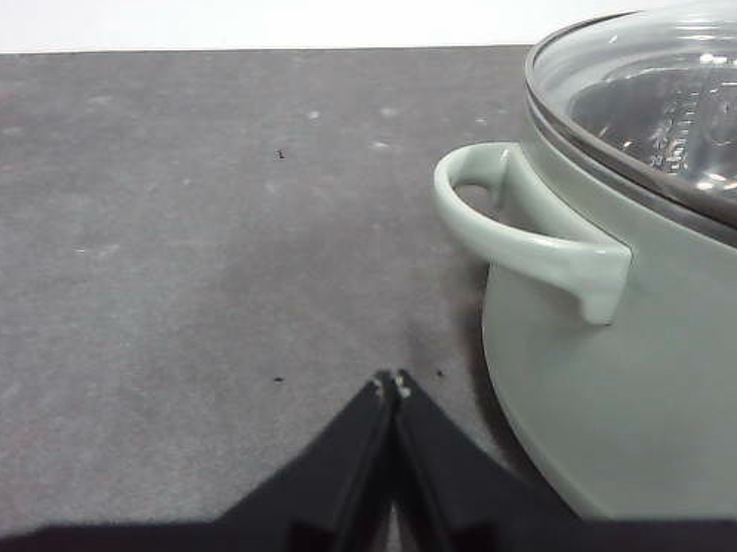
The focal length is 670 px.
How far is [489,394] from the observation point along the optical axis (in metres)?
0.300

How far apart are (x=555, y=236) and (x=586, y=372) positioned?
4.4 cm

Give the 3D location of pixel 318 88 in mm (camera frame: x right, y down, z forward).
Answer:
(-47, -178, 632)

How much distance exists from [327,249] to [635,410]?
0.775 feet

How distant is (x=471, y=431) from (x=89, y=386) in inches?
6.61

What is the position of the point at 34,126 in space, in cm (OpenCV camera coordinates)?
(-26.7, -12.0, 54.8)

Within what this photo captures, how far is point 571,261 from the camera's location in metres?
0.181

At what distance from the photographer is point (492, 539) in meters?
0.057

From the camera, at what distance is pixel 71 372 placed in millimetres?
311

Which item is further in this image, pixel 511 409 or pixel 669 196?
pixel 511 409

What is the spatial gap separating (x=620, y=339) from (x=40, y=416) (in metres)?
0.235

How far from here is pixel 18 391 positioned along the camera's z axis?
11.87 inches

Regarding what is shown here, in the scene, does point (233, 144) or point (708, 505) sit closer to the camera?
point (708, 505)

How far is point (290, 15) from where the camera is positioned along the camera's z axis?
2.348 ft

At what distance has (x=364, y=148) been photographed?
519mm

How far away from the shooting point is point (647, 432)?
0.191 m

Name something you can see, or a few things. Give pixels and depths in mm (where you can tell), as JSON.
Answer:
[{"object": "steamer", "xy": [691, 361], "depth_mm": 171}, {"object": "glass lid", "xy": [714, 108]}]

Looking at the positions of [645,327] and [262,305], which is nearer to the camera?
[645,327]
